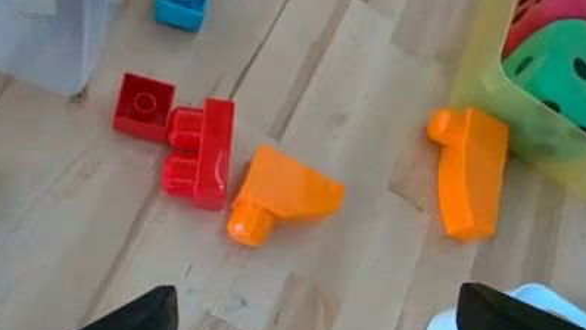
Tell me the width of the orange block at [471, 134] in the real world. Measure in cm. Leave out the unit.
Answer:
4.8
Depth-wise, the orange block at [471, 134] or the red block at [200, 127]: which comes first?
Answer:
red block
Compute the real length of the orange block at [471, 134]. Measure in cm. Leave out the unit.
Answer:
9.9
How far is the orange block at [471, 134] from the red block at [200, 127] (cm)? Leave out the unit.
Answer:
20.4
